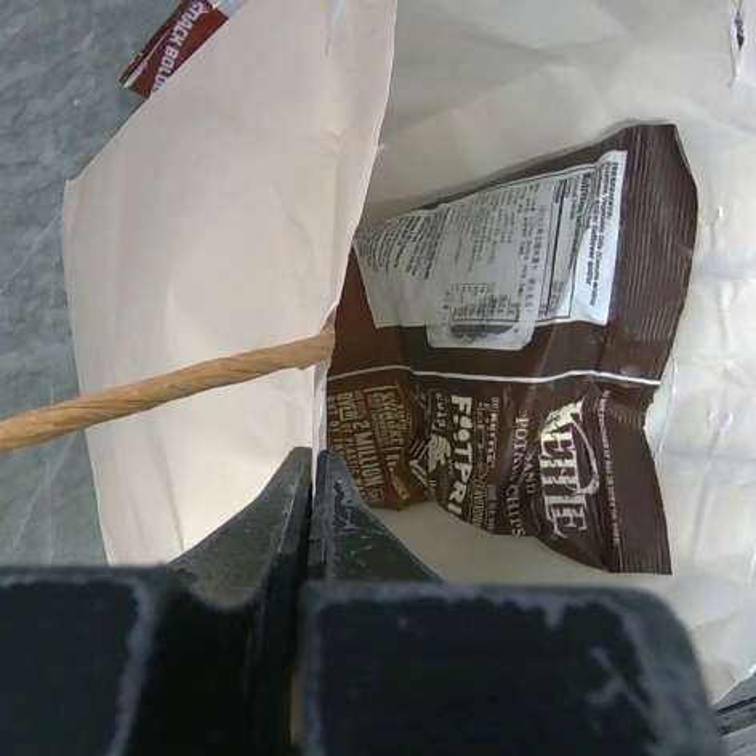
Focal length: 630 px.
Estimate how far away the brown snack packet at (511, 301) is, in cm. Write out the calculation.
True size ≈ 14.2 cm
Edges: (495, 531), (521, 174)
Apparent size = √((521 - 495)² + (531 - 174)²) = 358 px
Distance = focal length × true size / apparent size = 630 × 14.2 / 358 = 25.0 cm
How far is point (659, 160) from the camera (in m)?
0.212
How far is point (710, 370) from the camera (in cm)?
22.9
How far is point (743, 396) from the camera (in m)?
0.225
